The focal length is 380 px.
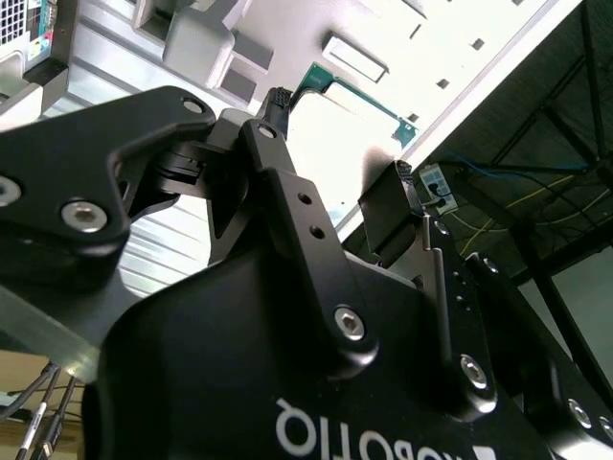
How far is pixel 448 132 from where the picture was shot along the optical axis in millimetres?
376

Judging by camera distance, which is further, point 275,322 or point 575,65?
point 575,65

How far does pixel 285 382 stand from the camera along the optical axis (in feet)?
0.21

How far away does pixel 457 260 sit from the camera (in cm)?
11.3

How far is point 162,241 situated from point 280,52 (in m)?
0.30

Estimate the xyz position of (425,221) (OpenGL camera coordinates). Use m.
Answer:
(0.042, 0.002, -0.131)

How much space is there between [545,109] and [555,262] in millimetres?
520

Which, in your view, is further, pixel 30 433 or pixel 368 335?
pixel 30 433

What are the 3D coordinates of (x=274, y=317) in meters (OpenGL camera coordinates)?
(-0.006, -0.017, -0.072)

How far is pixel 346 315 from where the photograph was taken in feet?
0.23

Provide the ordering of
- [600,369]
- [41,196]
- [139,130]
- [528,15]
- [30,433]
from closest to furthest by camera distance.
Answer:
1. [41,196]
2. [139,130]
3. [528,15]
4. [30,433]
5. [600,369]

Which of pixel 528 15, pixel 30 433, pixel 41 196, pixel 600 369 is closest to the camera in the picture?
pixel 41 196

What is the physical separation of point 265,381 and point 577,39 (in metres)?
1.36

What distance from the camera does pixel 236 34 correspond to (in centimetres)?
31.5

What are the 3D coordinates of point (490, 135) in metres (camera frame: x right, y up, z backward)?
(0.626, 0.312, -1.266)

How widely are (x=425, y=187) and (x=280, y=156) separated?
4.413 feet

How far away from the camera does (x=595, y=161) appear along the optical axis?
3.583ft

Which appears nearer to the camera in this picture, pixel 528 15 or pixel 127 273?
pixel 528 15

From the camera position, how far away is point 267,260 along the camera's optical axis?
8.3 centimetres

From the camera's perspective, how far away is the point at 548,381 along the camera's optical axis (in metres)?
0.10

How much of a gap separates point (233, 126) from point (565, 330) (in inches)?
52.72

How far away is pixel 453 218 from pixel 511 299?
1.50 m

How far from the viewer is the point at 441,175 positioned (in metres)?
1.36
